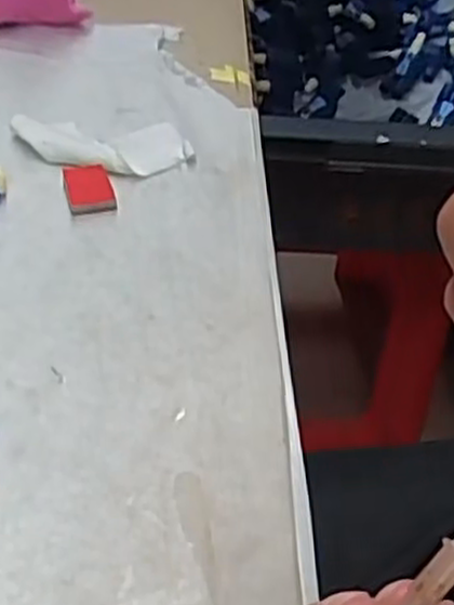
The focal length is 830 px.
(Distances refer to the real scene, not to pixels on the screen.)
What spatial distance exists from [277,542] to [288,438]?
0.125ft

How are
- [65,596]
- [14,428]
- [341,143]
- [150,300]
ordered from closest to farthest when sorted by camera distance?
[65,596]
[14,428]
[150,300]
[341,143]

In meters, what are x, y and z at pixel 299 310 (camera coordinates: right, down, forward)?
(0.107, 0.014, 1.248)

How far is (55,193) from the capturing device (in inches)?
13.58

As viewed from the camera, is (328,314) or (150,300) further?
(328,314)

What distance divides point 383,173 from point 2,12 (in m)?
0.290

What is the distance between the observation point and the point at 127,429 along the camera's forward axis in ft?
0.896

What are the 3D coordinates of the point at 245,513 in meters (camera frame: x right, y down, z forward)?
(0.006, 0.066, 0.256)

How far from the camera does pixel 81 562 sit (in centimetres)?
24.1

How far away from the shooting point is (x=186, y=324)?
0.304m

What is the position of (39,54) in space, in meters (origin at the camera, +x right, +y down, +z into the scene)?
(-0.088, -0.114, 0.407)

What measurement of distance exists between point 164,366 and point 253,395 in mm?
32

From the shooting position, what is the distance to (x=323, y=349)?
1.232m

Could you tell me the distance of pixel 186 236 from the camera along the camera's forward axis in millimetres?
335

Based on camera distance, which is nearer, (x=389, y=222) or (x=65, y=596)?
(x=65, y=596)

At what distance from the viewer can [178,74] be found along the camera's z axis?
39.9 cm

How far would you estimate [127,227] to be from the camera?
0.334 m

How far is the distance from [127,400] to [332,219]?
39.1 cm

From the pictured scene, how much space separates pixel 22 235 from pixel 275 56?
0.524 metres

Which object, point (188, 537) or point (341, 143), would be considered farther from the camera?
point (341, 143)

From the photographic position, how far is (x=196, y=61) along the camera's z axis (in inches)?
16.08

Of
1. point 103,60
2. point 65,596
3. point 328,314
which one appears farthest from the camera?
point 328,314

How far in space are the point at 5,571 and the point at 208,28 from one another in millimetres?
289
